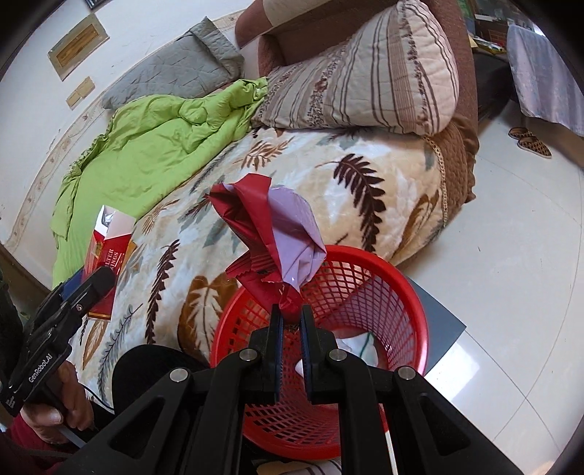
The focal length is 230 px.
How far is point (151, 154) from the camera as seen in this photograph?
66.9 centimetres

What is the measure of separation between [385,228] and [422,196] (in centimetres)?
9.4

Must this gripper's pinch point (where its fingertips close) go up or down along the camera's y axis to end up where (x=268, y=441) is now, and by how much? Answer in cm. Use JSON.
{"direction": "down", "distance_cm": 12.2}

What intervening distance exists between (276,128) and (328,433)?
65.6 cm

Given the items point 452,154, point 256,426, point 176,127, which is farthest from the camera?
point 176,127

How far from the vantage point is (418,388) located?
0.054m

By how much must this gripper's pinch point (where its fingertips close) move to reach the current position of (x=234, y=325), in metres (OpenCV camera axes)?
(-0.062, 0.046, 0.110)

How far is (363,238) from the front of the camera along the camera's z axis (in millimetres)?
293

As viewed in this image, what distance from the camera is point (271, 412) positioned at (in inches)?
7.94

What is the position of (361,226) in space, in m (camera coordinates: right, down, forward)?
(0.096, -0.034, 0.284)

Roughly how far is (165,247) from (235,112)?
0.512 meters

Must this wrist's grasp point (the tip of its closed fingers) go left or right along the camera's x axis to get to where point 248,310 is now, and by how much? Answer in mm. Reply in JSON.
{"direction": "left", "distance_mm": 48}

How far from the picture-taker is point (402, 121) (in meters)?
0.265

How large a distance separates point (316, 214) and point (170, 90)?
3.042 feet

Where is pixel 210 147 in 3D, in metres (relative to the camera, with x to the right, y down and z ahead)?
(-0.251, -0.340, 0.639)

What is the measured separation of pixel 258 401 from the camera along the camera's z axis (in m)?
0.064

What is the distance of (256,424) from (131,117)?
104.9cm

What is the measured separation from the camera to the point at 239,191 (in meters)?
0.090

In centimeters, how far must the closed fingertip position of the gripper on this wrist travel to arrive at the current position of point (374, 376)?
6.8

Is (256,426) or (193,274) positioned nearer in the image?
(256,426)

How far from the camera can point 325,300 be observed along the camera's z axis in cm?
30.0

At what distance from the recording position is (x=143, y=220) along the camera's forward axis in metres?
0.617

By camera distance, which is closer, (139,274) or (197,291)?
(197,291)

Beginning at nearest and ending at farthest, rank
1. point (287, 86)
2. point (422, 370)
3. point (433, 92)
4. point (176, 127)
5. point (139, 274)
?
point (422, 370)
point (433, 92)
point (139, 274)
point (287, 86)
point (176, 127)

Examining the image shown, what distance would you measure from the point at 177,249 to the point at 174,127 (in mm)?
588

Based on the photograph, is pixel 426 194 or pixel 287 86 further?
pixel 287 86

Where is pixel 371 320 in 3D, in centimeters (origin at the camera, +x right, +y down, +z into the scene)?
(11.6, 9.6, 29.0)
